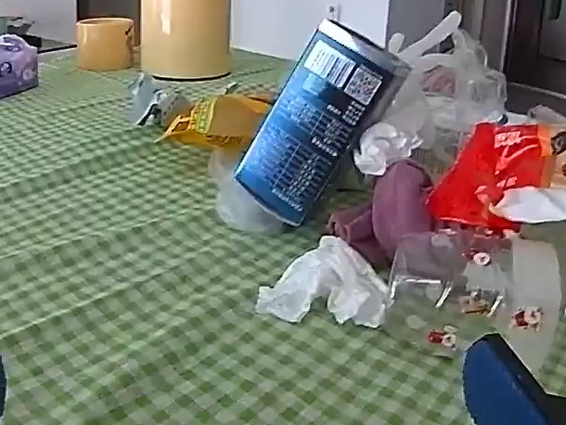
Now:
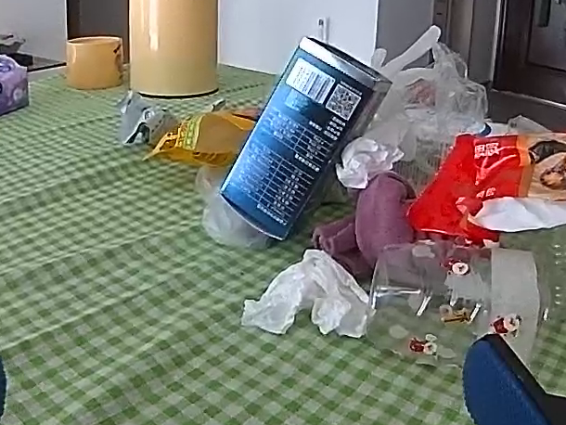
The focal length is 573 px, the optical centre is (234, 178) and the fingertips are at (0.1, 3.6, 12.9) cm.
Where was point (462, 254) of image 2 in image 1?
[483, 244]
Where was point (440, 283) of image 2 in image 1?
[459, 274]
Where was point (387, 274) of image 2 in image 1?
[406, 263]
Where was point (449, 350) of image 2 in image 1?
[467, 342]
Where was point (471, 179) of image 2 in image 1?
[491, 168]
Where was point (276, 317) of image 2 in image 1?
[291, 305]
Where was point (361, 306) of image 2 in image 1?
[379, 295]
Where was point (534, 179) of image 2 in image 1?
[556, 170]
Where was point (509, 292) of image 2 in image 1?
[530, 285]
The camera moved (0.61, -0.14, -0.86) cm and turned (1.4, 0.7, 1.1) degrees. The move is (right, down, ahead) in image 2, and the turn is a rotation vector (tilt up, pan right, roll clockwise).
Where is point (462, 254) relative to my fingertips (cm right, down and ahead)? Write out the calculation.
Same point in image 1: (483, 244)
Lens distortion: too large to triangulate
Estimated depth ≈ 29.0 cm
Right of the camera ≈ 12.3 cm
Down from the camera ≈ 4.1 cm
Offset = (right, down, depth) − fingertips = (12.3, 4.1, 29.0) − (0.1, 3.6, 12.9) = (12.2, 0.5, 16.1) cm
Is that point where the fingertips would close? no
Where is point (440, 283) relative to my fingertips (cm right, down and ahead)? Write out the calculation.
Same point in image 1: (459, 274)
Lens distortion: too large to triangulate
Estimated depth ≈ 28.4 cm
Right of the camera ≈ 10.8 cm
Down from the camera ≈ 5.5 cm
Offset = (right, down, depth) − fingertips = (10.8, 5.5, 28.4) − (0.1, 3.6, 12.9) = (10.7, 1.9, 15.5) cm
Is that point where the fingertips would close? no
